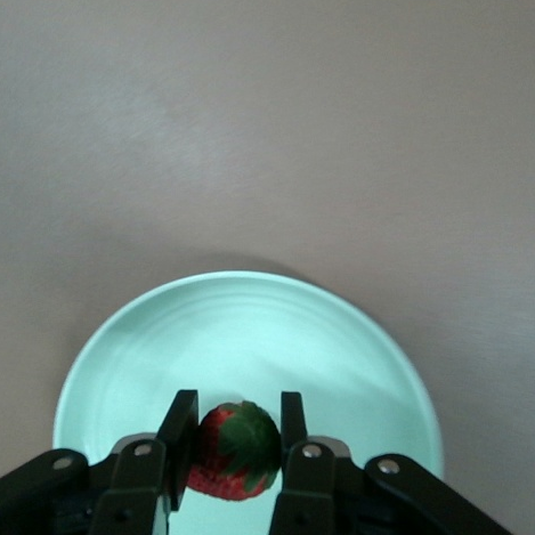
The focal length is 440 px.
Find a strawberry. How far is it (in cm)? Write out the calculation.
Position in the image: (232, 450)
Edge pixels: (228, 499), (248, 401)
Size in the image = sqrt((248 - 228)^2 + (499 - 401)^2) = 100 px
True size: about 3.1 cm
Distance from the camera = focal length * true size / size in the image = 440 * 3.1 / 100 = 13.6 cm
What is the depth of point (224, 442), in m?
0.139
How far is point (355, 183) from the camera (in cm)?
23.2
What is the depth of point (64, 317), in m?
0.253
